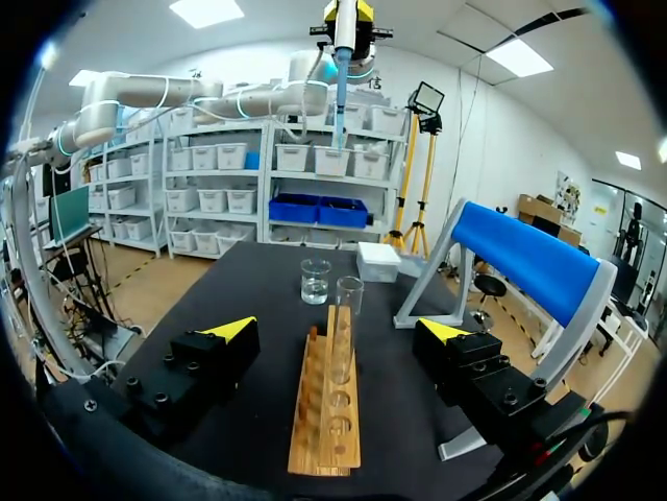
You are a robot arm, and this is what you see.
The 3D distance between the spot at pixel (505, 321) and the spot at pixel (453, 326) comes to 1.85 m.
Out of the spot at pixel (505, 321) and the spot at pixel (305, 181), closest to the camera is the spot at pixel (505, 321).
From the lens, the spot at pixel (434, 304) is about 0.50 m away.
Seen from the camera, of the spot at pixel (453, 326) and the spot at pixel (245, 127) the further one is the spot at pixel (245, 127).
